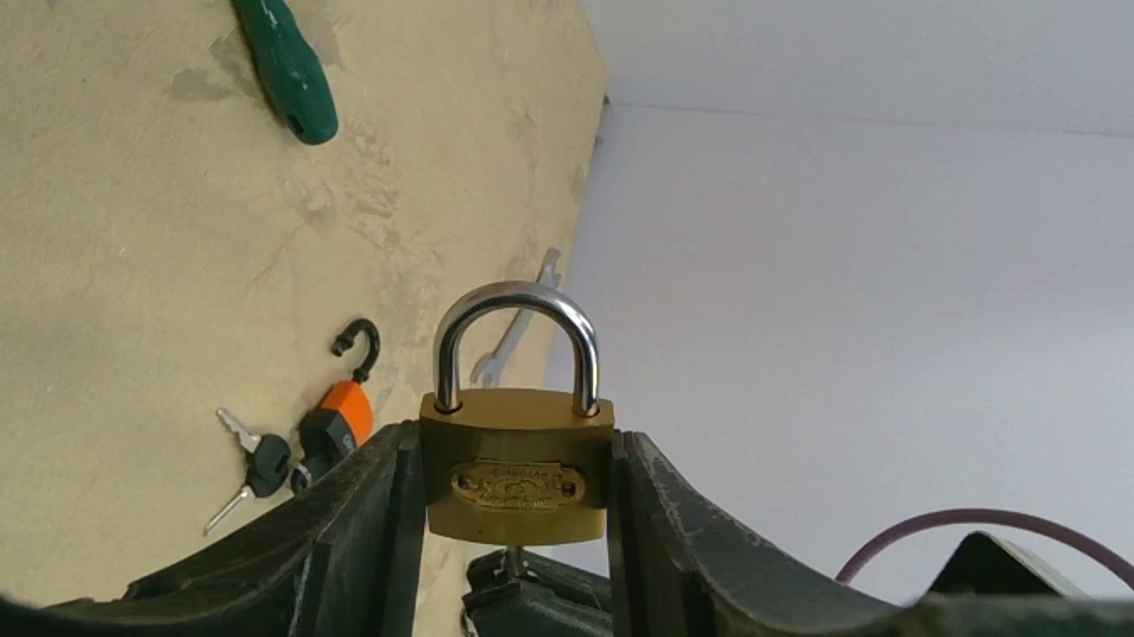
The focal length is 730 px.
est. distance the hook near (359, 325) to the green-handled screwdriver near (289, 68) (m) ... 0.164
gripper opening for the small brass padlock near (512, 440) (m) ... 0.035
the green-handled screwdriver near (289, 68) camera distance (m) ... 0.324
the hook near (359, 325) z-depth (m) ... 0.441
